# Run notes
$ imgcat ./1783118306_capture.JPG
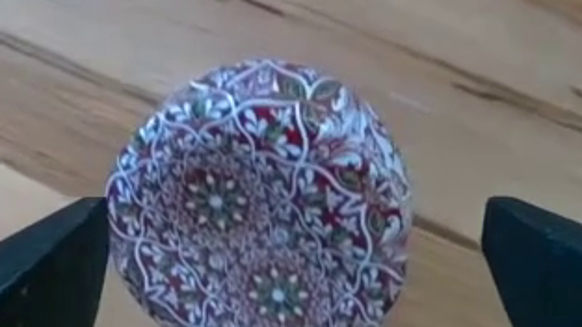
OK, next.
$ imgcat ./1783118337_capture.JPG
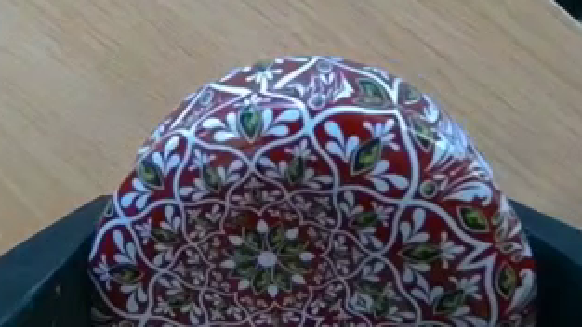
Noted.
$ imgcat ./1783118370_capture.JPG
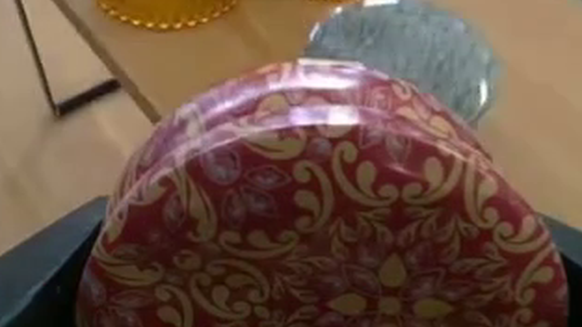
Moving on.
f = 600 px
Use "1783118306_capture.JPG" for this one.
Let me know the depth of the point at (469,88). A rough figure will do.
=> about 5 inches
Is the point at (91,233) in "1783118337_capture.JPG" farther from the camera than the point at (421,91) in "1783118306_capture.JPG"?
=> no
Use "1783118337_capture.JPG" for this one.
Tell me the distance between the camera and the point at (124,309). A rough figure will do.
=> about 3 inches
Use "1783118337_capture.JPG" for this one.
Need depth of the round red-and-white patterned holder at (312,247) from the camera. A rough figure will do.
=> about 3 inches
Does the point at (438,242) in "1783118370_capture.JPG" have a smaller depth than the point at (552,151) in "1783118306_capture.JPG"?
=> yes
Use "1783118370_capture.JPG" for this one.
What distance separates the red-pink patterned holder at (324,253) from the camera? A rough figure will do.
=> about 3 inches
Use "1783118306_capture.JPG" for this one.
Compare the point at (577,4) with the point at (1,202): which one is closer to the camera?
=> the point at (577,4)
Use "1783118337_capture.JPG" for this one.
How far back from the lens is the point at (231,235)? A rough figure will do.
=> about 3 inches
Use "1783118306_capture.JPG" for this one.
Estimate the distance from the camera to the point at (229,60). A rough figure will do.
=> about 5 inches
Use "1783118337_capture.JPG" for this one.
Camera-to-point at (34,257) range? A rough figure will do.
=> about 3 inches
